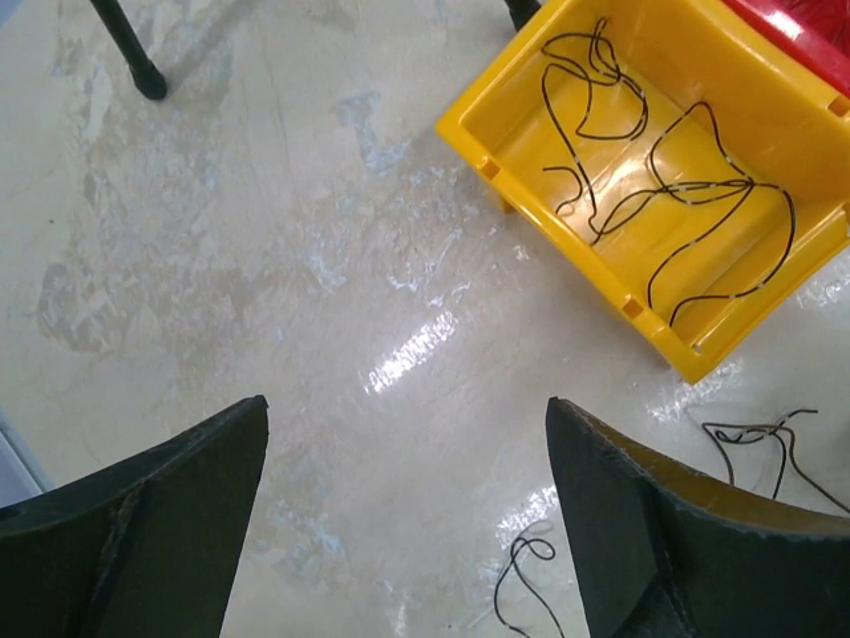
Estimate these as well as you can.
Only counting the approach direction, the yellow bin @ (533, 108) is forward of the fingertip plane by 20.7 centimeters.
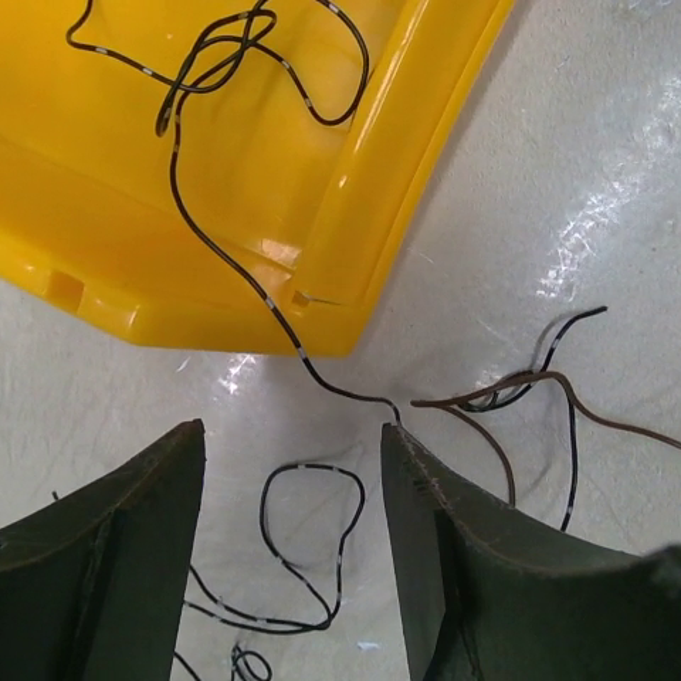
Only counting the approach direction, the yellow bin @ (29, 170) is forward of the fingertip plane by 5.8 centimeters.
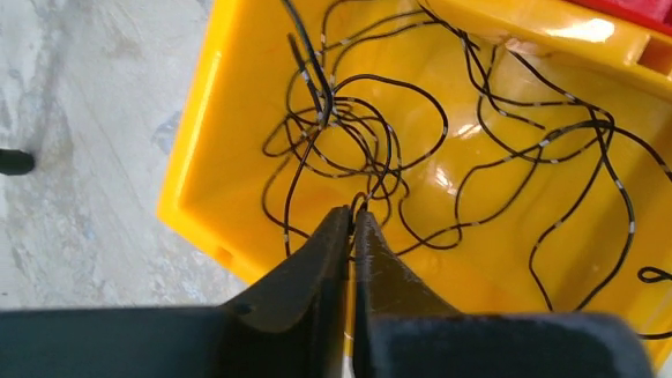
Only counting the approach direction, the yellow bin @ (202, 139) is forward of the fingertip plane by 2.5 centimeters.
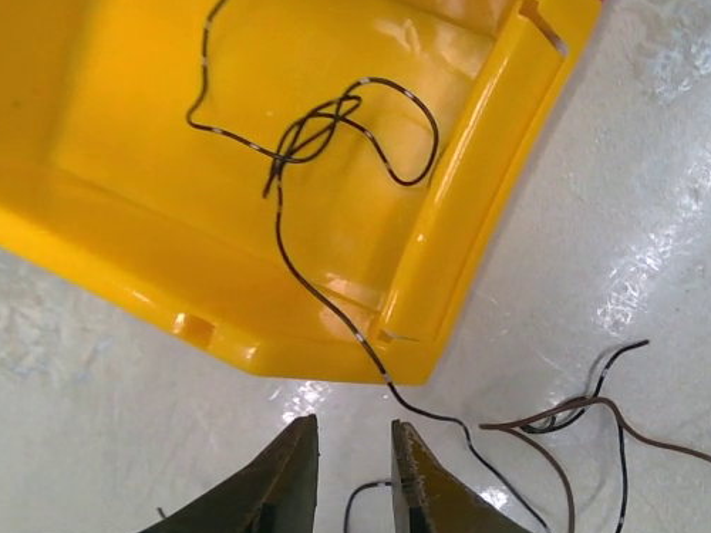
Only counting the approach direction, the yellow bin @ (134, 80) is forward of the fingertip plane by 12.4 centimeters.
